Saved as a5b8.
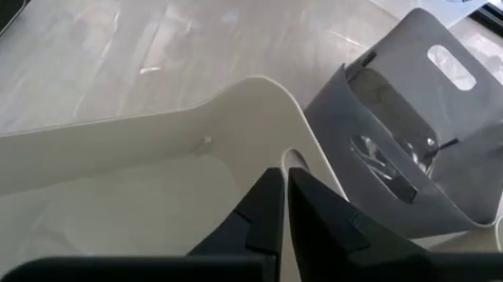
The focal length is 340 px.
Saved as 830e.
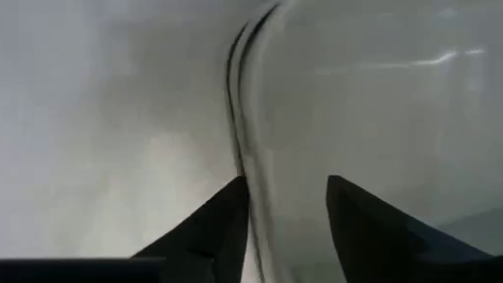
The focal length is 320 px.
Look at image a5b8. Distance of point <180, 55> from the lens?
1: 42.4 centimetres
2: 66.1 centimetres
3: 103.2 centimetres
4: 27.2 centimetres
4
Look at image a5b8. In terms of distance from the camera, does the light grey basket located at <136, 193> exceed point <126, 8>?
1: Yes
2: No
2
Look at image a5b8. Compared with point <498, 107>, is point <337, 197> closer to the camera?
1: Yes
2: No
1
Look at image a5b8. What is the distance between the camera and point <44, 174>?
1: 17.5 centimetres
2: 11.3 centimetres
1
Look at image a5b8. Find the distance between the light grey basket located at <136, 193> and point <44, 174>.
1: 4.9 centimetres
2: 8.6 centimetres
1
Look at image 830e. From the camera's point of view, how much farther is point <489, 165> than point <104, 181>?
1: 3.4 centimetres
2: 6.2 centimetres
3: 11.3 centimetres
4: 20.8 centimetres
2
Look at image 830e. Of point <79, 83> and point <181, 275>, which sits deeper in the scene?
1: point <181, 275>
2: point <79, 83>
2
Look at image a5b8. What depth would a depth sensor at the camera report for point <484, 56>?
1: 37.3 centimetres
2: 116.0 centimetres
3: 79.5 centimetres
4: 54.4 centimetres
4
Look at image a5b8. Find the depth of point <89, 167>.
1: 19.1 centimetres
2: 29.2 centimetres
1
